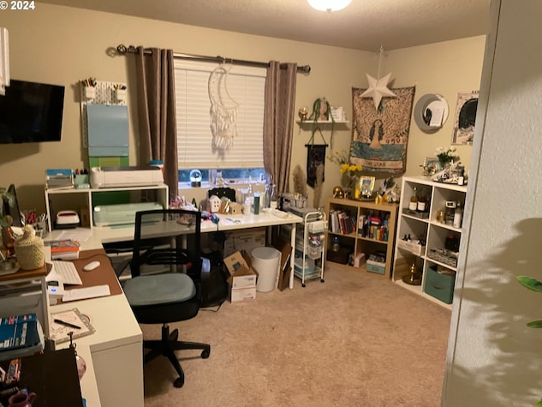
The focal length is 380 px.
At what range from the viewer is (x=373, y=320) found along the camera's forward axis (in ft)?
10.1

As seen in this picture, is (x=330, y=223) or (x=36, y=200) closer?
(x=36, y=200)

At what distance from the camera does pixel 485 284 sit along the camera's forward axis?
40.3 inches

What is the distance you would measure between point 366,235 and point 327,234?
1.44 feet

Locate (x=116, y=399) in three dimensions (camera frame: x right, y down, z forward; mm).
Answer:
(-661, 837, 1614)

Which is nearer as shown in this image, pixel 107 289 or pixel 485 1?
pixel 107 289

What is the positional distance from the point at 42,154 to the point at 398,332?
313 cm

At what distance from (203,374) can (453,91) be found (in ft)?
10.7

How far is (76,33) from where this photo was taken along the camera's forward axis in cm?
296

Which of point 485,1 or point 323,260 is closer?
point 485,1

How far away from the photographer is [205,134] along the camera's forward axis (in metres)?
3.63

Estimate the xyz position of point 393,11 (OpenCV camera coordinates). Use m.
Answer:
(0.89, -1.40, 2.76)

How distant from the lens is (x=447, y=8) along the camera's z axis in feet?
8.68

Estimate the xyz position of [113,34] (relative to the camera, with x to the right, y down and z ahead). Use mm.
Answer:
(-1278, -1368, 3070)

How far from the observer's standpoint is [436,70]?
3.72 m

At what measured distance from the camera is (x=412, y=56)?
391 cm

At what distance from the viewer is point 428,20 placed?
2.95m

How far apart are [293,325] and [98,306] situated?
1579mm

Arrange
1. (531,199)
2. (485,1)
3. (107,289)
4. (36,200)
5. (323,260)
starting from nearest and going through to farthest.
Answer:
(531,199) → (107,289) → (485,1) → (36,200) → (323,260)

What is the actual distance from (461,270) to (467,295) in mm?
70

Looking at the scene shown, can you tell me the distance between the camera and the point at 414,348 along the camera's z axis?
2.72m

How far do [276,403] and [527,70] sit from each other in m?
2.00

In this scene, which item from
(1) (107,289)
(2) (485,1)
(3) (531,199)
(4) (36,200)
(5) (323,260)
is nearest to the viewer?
(3) (531,199)
